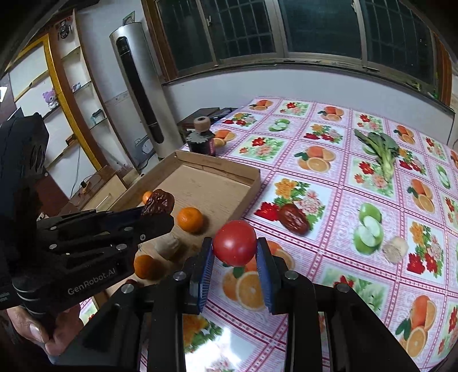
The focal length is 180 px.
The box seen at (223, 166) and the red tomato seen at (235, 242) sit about 211 mm from each other.
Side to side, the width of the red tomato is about 28 mm.
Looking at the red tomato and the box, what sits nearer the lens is the red tomato.
